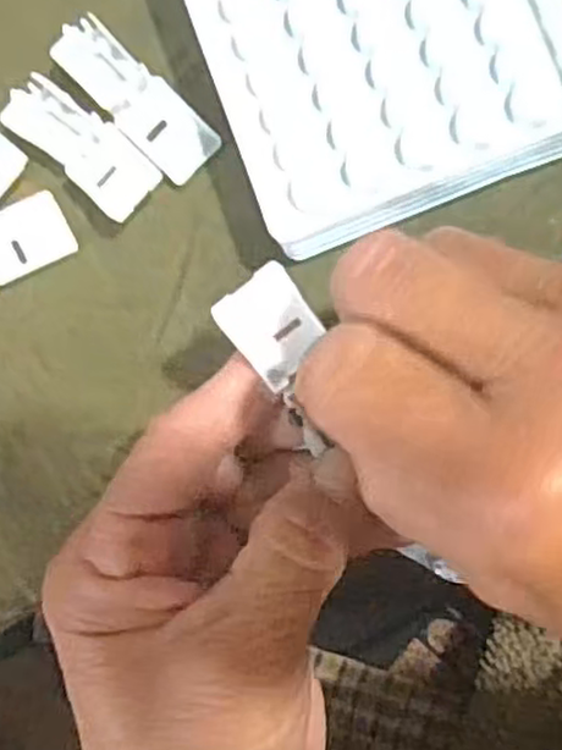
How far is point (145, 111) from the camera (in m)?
0.255
